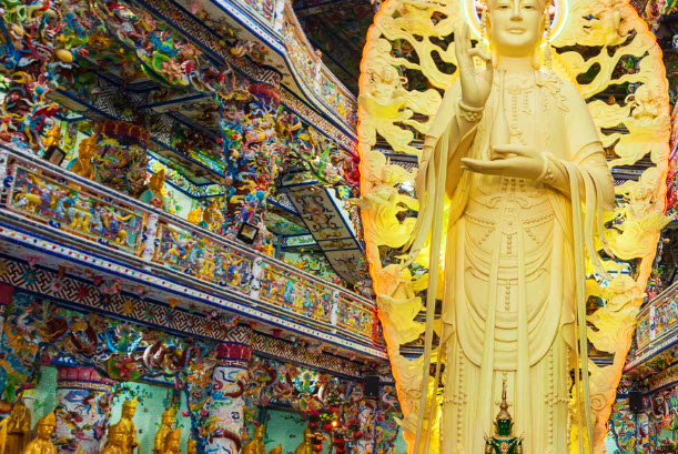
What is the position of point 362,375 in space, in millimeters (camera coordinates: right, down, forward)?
(491, 2833, 14481)

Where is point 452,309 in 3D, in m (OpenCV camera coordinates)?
(1.47, 1.05, 9.63)

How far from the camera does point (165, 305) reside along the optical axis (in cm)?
1032

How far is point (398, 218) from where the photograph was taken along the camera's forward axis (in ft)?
36.3

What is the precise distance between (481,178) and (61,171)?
4730mm

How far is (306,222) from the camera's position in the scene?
712 inches

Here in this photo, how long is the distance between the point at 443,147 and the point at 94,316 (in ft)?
14.8

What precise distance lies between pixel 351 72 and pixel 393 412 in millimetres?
7706

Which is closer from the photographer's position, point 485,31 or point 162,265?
point 162,265

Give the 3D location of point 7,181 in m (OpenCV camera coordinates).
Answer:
(-2.95, -0.37, 8.05)

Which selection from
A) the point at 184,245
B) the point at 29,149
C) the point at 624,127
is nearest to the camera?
the point at 29,149

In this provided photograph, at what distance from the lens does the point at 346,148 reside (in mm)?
13854

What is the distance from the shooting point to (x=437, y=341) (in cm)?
978

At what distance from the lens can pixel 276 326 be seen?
37.1 ft

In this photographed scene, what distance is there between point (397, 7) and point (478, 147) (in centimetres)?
369

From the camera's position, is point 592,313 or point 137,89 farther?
point 137,89

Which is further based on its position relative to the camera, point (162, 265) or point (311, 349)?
point (311, 349)

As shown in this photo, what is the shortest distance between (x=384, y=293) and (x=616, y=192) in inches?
154

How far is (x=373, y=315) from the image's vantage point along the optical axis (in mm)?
13517

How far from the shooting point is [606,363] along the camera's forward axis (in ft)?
35.7

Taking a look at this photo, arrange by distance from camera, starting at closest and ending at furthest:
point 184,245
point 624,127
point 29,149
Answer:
point 29,149
point 184,245
point 624,127

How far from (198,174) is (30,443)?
223 inches

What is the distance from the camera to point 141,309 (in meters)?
10.0
